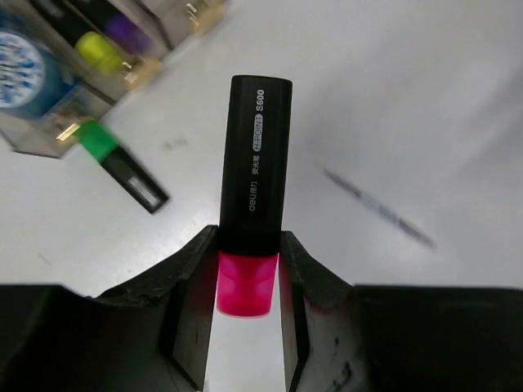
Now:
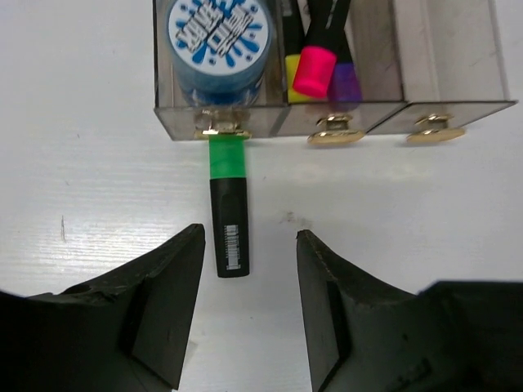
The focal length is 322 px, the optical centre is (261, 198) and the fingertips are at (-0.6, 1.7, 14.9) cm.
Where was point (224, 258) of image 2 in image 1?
[145, 201]
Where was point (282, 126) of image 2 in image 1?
[108, 95]
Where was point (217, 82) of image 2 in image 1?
[36, 104]
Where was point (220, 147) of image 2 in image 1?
[89, 138]
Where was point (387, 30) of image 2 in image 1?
out of view
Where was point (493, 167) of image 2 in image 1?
out of view
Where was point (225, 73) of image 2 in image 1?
[34, 95]
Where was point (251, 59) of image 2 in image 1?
[41, 73]
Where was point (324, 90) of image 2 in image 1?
[114, 52]
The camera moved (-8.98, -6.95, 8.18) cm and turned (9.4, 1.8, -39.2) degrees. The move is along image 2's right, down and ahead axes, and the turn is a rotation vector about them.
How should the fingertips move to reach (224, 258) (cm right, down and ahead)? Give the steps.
Same point in image 1: (145, 201)
Lens distortion: small
With the camera's turn undone = (145, 201) rotated by (-9.4, -1.8, 39.2) degrees = (142, 172)
Parallax in y = 172 - 258 = -86 px
Pixels from centre = 172 - 198 = -26 px
Depth = (focal length × move down - pixels from centre × move ahead) / parallax = (322 × (-6.95) - (-26) × 8.18) / (-86) = (-2237.9 - (-212.68)) / (-86) = -2025.22 / (-86) = 23.5 cm
Right of the camera = (x - centre x) × depth / focal length = (224 - 261) × 23.5 / 322 = -2.7 cm
Down from the camera = (y - centre y) × depth / focal length = (258 - 198) × 23.5 / 322 = 4.4 cm
From the fingertips = (right, down, depth) - fingertips = (-2.7, 4.4, 23.5) - (-0.6, 1.7, 14.9) = (-2.1, 2.7, 8.6) cm
Would closing now pinch that exact spot? no
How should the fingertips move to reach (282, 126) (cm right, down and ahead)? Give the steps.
Same point in image 1: (108, 95)
Lens distortion: small
With the camera's turn undone = (108, 95) rotated by (-9.4, -1.8, 39.2) degrees = (184, 74)
Parallax in x = 184 - 282 = -98 px
Pixels from centre = 184 - 261 = -77 px
Depth = (focal length × move right - pixels from centre × move ahead) / parallax = (322 × (-8.98) - (-77) × 8.18) / (-98) = (-2891.56 - (-629.86)) / (-98) = -2261.7 / (-98) = 23.1 cm
Right of the camera = (x - centre x) × depth / focal length = (282 - 261) × 23.1 / 322 = 1.5 cm
Down from the camera = (y - centre y) × depth / focal length = (126 - 198) × 23.1 / 322 = -5.2 cm
From the fingertips = (right, down, depth) - fingertips = (1.5, -5.2, 23.1) - (-0.6, 1.7, 14.9) = (2.1, -6.9, 8.2) cm
Would closing now pinch that exact spot? no
